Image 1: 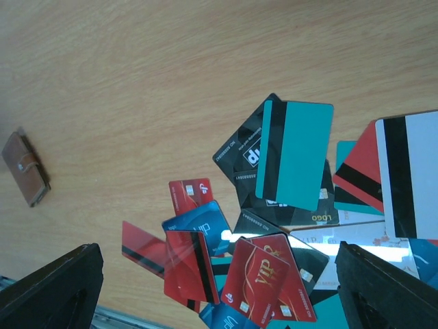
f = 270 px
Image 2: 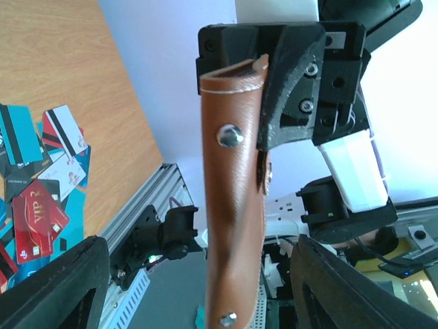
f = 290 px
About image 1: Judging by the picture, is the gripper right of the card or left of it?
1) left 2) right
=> 1)
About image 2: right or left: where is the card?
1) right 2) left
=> 2)
